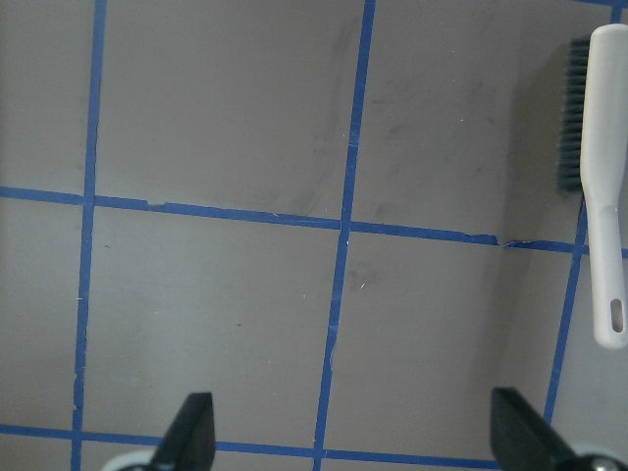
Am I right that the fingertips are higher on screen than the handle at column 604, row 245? no
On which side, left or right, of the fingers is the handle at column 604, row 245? right
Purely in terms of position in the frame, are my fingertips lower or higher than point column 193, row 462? higher
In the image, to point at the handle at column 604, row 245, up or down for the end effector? up
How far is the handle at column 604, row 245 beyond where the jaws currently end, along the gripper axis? 23.5 cm
